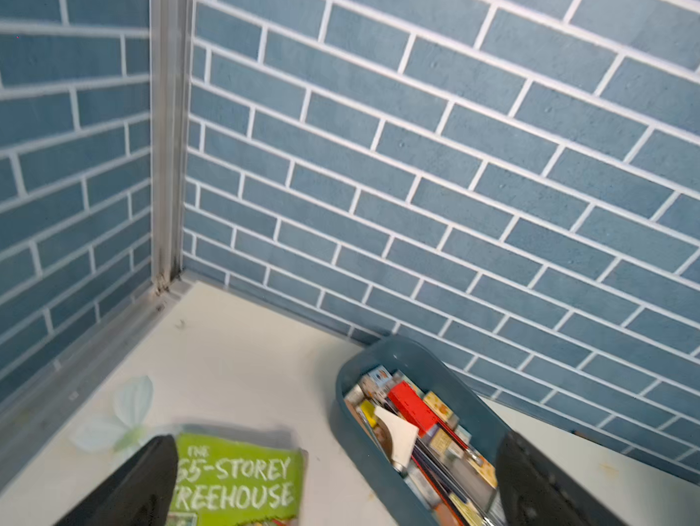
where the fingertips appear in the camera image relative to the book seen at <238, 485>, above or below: Above
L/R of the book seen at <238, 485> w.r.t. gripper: Left
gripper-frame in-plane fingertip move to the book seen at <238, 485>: Left: 0.086 metres, down: 0.219 metres
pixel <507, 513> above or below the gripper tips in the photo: Below
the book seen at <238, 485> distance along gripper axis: 0.114 metres
